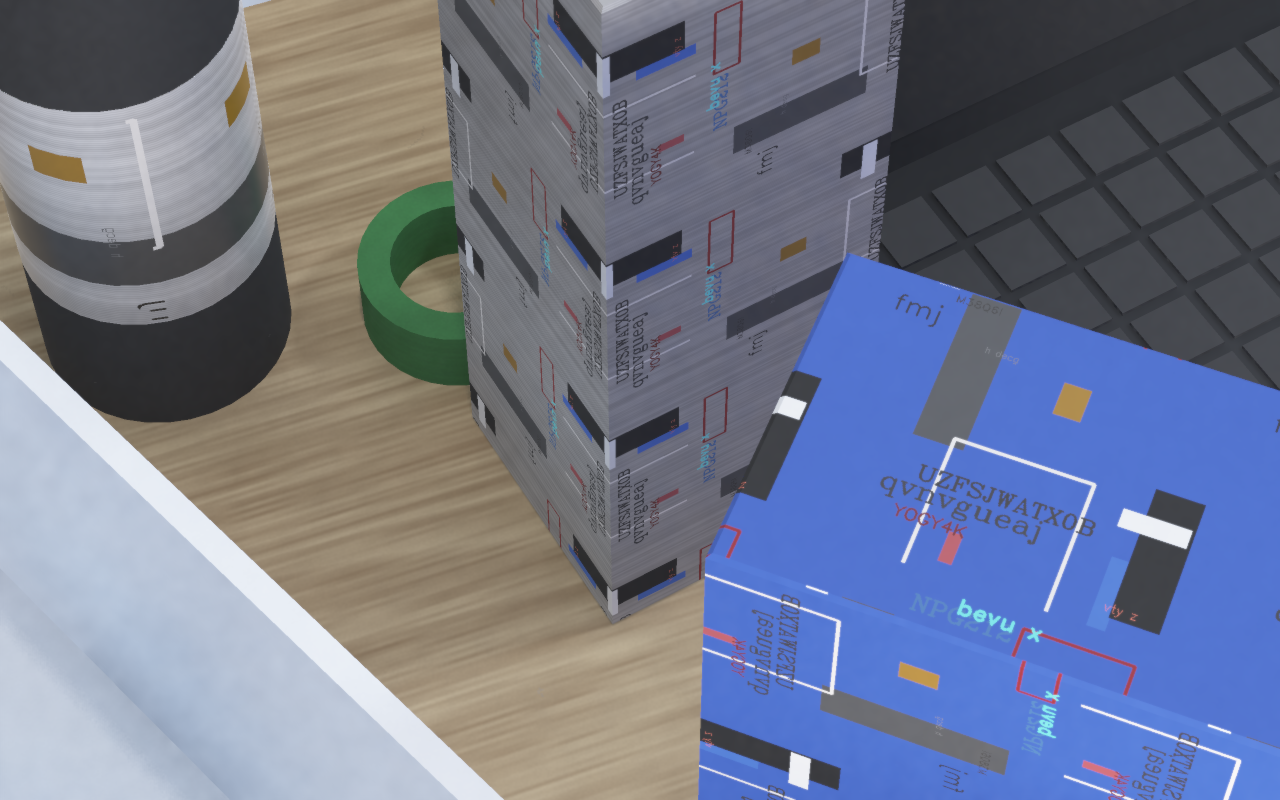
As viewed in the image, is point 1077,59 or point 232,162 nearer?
point 232,162

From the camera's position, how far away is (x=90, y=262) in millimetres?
678

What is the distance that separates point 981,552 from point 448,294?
0.318 m

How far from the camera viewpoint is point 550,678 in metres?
0.689

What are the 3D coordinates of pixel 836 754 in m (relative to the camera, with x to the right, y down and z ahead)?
(0.031, 0.056, 0.484)

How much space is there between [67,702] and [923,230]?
23.3cm

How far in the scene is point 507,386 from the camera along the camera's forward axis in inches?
27.07

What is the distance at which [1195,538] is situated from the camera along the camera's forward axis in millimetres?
452

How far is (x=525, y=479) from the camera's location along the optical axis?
0.709 m

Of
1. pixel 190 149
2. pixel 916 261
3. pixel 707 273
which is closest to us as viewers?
pixel 707 273

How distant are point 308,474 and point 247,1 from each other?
102.0 cm

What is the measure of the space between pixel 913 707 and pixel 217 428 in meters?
0.303

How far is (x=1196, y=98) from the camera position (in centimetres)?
76.9

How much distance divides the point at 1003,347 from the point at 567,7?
114 mm

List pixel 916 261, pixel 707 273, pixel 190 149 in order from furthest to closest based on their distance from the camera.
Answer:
pixel 916 261 > pixel 190 149 > pixel 707 273

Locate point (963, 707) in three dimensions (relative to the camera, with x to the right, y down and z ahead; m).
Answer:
(0.048, 0.046, 0.457)

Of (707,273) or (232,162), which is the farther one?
(232,162)

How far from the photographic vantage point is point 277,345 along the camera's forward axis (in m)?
0.735

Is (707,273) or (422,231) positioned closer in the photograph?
(707,273)

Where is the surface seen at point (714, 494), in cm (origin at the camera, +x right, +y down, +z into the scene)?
(1.6, 2.1, 67.6)

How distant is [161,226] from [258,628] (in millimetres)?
132

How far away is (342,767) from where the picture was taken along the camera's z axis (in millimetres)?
583

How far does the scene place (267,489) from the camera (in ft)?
2.356
